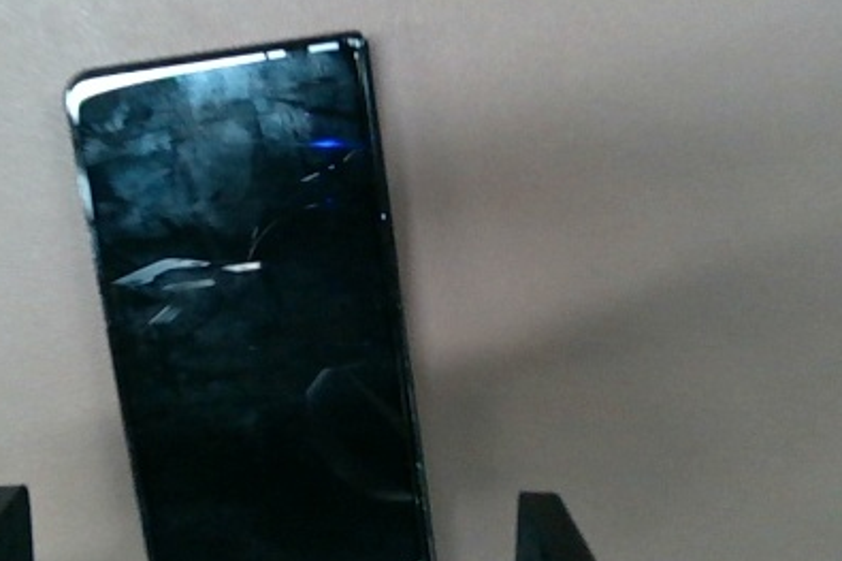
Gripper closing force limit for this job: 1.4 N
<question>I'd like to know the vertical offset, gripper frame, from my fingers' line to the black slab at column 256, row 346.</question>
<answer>0.024 meters up</answer>
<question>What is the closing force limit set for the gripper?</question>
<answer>The gripper's closing force limit is 1.4 N.</answer>
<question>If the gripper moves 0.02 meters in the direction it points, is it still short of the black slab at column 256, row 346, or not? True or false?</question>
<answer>true</answer>
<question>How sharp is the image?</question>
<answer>Somewhat soft and grainy</answer>
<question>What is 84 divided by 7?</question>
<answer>12</answer>
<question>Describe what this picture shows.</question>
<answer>A dark, glossy smartphone with smudges and reflections on its screen lies on a plain beige-pink surface, with dark gripper tips showing at the bottom edge.</answer>
